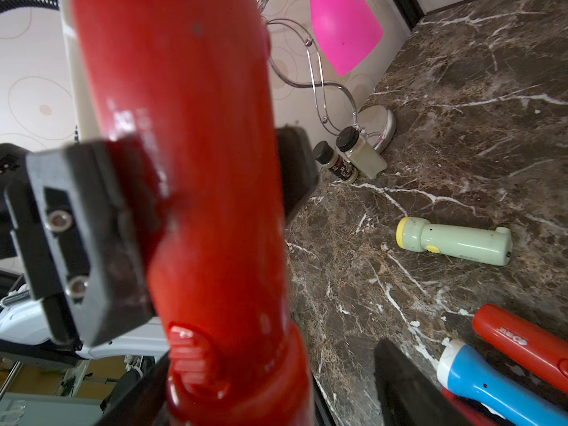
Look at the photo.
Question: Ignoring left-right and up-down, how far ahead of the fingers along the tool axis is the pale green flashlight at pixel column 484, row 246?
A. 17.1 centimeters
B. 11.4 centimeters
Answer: A

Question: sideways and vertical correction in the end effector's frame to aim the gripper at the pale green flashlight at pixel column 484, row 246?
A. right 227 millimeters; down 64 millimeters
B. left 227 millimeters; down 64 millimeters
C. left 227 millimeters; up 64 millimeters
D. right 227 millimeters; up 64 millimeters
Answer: A

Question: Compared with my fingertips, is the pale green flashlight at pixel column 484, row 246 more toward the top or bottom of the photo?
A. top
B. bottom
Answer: A

